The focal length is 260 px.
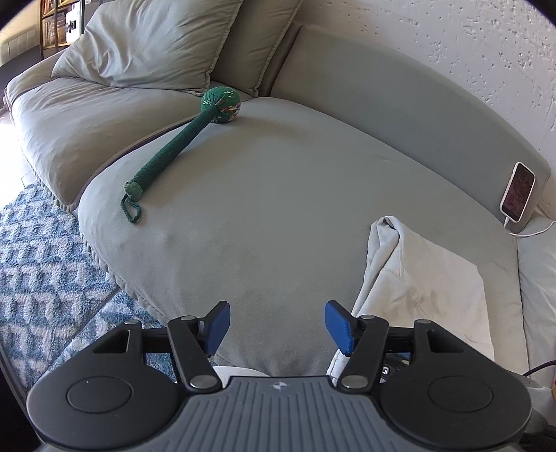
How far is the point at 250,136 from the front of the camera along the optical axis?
0.455m

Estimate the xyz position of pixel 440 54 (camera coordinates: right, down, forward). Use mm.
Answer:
(475, -567, 499)

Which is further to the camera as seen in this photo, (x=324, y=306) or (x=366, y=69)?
(x=366, y=69)

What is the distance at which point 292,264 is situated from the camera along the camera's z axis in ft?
0.907

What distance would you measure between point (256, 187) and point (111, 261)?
22.2cm

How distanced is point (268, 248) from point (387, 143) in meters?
0.524

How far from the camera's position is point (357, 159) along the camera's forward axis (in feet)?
1.614

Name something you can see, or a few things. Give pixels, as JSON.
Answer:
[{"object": "blue patterned rug", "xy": [38, 271]}, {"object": "phone", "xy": [517, 194]}]

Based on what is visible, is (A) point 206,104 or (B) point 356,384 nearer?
(B) point 356,384

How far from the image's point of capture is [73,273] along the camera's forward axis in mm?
558

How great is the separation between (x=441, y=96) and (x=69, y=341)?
115.3 centimetres

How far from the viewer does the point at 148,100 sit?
50.3 cm

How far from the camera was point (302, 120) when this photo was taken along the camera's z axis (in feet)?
1.833

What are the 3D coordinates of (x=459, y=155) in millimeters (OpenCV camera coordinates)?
(477, -238, 540)

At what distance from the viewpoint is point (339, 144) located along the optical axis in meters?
0.514

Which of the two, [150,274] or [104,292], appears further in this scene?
[104,292]

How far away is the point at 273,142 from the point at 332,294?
12.55 inches

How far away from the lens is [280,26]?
0.544 metres
